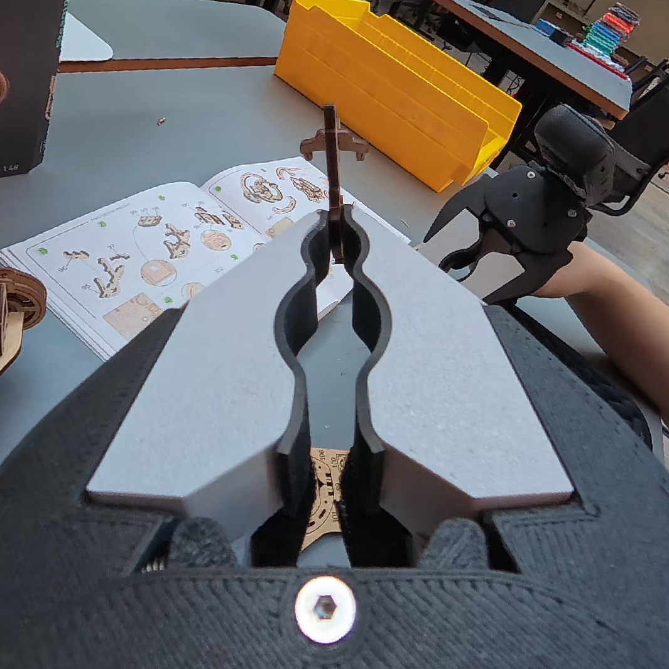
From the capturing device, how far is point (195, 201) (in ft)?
1.127

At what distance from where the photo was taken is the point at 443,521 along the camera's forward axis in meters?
0.070

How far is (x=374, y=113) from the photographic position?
566 mm

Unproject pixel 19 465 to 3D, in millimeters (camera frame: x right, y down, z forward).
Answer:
(-43, 17, 72)

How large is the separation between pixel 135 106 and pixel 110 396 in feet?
1.375

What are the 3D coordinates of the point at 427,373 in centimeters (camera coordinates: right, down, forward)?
(1.5, 0.5, 8.3)

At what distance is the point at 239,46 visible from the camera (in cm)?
61.5

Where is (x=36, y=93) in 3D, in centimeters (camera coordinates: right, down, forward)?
(-16.9, -13.8, 27.0)

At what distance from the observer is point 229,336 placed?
91 mm

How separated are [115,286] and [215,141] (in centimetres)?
21.5

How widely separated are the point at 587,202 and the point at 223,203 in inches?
10.37

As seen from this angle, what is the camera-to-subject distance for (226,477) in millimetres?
70

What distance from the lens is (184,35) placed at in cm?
56.6

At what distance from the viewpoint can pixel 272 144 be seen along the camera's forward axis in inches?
18.99

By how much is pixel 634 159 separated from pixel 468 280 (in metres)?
2.425

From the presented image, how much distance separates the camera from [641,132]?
2089mm

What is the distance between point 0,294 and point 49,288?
71 mm
